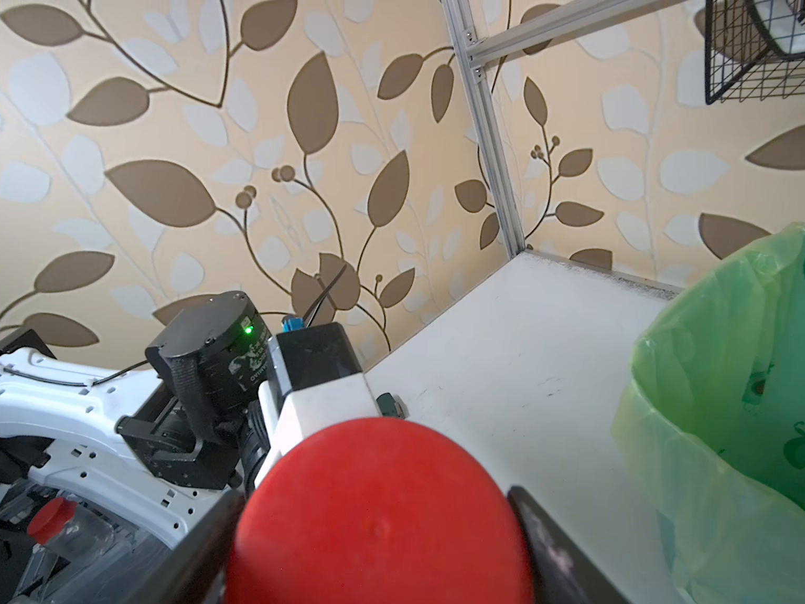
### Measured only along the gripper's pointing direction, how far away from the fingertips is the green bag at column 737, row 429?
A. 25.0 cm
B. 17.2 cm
B. 17.2 cm

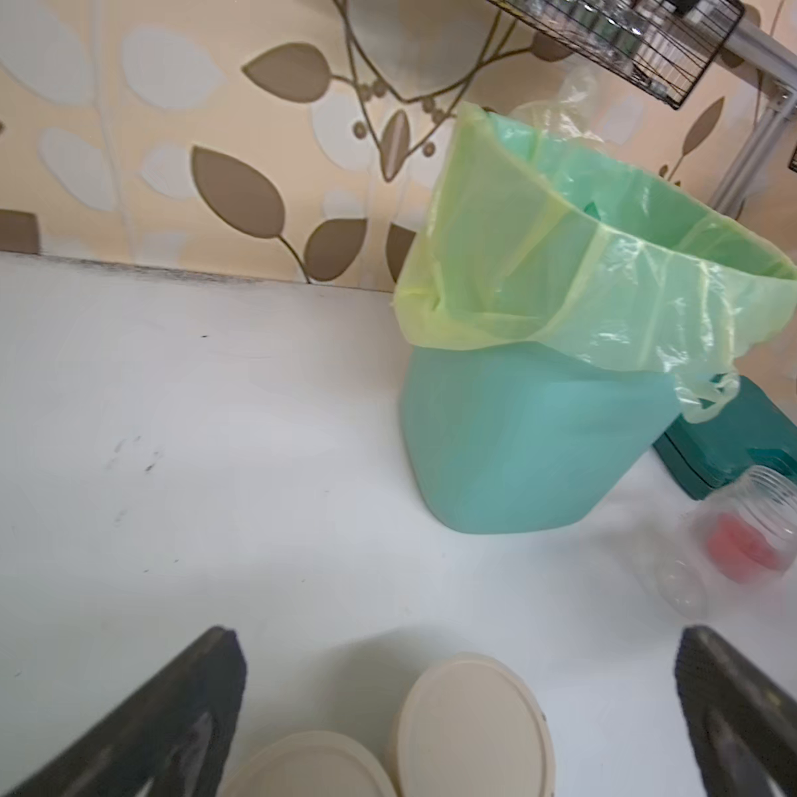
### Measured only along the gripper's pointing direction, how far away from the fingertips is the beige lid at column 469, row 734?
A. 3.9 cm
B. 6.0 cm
B. 6.0 cm

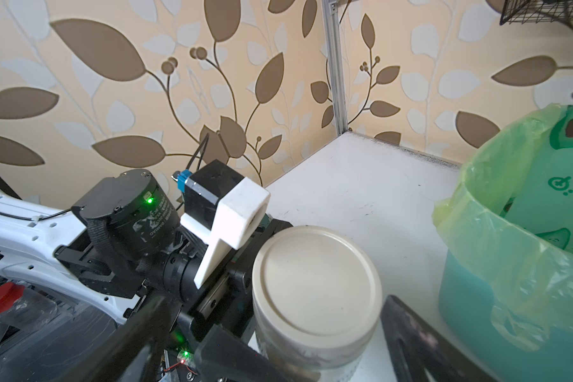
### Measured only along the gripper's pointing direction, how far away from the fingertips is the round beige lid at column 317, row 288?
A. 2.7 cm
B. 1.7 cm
A. 2.7 cm

